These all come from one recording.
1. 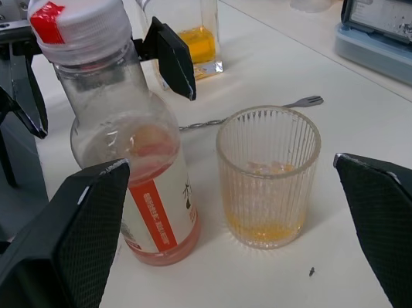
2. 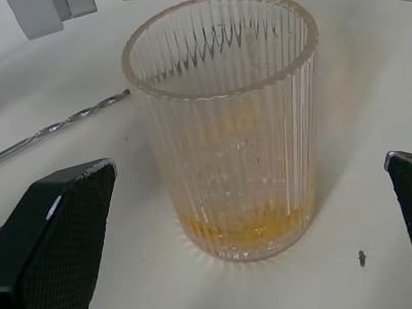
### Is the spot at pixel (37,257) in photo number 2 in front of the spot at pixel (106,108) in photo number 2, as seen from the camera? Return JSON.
{"estimate": true}

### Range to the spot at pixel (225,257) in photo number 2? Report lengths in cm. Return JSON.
{"estimate_cm": 18.2}

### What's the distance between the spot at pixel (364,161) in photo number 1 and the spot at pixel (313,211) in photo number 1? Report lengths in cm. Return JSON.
{"estimate_cm": 19.2}

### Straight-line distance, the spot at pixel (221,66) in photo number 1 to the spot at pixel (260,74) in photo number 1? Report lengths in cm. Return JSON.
{"estimate_cm": 5.6}

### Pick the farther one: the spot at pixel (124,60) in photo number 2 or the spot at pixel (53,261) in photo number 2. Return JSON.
{"estimate": "spot at pixel (124,60) in photo number 2"}

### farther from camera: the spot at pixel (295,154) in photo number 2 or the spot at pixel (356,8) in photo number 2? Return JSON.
{"estimate": "spot at pixel (356,8) in photo number 2"}

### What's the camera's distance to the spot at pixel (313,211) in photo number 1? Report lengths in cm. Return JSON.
{"estimate_cm": 26.9}

